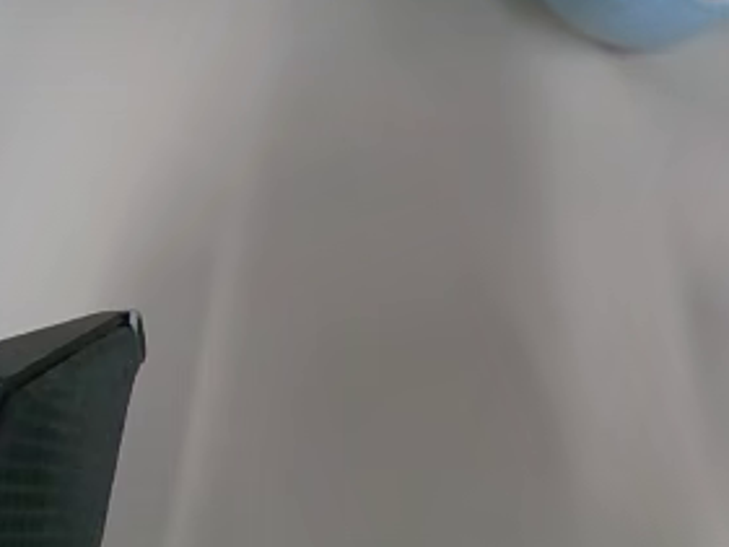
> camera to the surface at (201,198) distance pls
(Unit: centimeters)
From the lens, the surface at (201,198) is about 17.7 centimeters away.
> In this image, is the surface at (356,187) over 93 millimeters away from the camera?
yes
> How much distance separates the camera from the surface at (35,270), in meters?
The z-distance from the camera to the surface at (35,270) is 0.175 meters.
